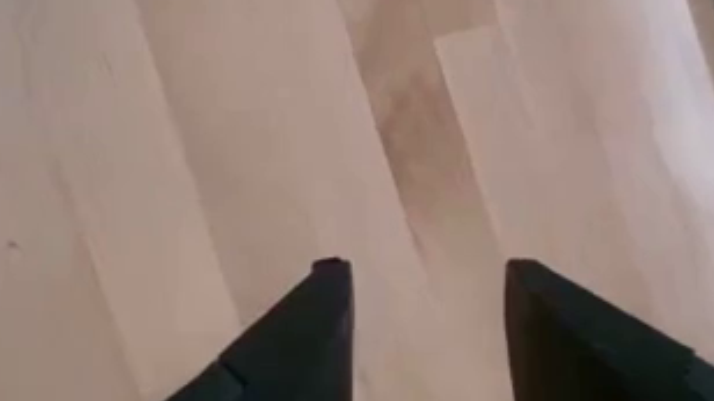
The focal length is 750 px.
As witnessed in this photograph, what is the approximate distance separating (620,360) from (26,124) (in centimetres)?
26.8

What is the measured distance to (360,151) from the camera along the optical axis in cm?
35.9

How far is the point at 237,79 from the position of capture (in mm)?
332

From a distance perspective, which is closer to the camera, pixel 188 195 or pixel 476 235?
pixel 188 195

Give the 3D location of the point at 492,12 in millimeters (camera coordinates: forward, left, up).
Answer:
(406, -74, 103)

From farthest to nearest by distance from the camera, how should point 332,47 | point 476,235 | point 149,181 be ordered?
point 476,235, point 332,47, point 149,181

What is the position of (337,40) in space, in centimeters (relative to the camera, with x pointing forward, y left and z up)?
(35.8, 0.9, 7.7)

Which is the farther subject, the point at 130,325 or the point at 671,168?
the point at 671,168

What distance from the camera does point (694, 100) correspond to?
48.2cm

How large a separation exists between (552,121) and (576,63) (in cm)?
4.1

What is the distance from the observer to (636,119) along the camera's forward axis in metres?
0.454

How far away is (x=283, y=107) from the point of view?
1.121ft

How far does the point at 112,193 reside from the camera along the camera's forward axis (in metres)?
0.303

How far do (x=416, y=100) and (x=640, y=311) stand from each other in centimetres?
19.1

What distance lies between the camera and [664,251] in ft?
1.494

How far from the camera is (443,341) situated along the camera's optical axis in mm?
373

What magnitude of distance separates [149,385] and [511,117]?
229mm

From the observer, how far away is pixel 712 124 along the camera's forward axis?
49.0 cm

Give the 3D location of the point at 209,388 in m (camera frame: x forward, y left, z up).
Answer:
(0.068, 0.013, -0.017)

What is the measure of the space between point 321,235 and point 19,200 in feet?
0.417

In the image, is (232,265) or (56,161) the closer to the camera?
(56,161)

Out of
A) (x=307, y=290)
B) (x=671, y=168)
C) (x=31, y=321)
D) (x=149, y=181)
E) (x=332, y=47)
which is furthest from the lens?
(x=671, y=168)

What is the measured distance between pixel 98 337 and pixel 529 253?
223 millimetres
